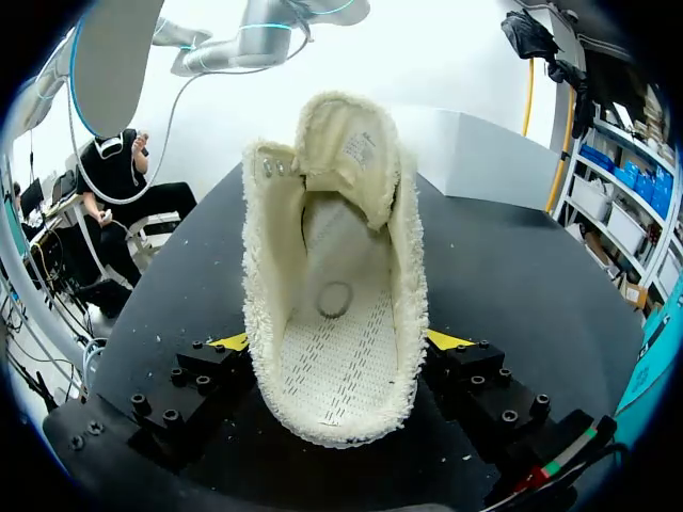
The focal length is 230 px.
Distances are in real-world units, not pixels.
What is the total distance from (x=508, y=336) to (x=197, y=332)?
21.9cm

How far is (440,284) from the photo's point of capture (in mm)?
170

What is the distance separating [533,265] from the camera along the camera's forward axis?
0.194 meters

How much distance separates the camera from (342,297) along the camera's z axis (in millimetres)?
137

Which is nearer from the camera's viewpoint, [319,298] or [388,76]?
[319,298]

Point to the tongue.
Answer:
(351,133)

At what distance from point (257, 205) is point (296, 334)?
70 millimetres

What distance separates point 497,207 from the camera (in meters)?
0.319

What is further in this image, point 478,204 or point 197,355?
point 478,204

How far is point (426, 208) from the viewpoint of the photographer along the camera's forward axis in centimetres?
28.4

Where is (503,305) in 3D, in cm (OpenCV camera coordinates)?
(13.3, 4.3, 14.9)

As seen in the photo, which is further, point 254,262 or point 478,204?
point 478,204

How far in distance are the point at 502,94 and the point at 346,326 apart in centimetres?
191.4

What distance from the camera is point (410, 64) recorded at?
1019 mm

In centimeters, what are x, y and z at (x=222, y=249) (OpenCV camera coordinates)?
(-11.5, -0.4, 19.4)

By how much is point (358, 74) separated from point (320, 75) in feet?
0.759

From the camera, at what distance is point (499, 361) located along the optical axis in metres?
0.062

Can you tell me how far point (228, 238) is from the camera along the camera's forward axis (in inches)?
8.26
